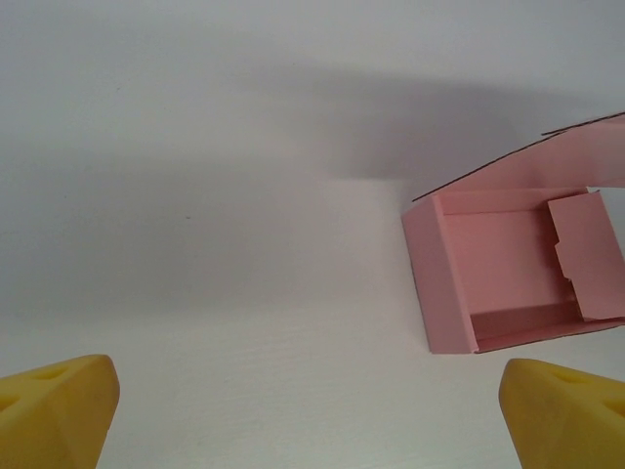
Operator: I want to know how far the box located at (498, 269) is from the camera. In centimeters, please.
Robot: ~29.8 cm
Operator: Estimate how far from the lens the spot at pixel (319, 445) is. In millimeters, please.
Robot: ~221 mm
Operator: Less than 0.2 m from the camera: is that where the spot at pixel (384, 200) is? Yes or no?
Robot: no
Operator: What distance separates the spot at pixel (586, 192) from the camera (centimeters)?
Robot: ~28.9 cm
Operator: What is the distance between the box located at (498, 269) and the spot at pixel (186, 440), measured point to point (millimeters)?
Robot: ~248 mm
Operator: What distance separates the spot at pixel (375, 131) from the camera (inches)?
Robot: ~11.8 in
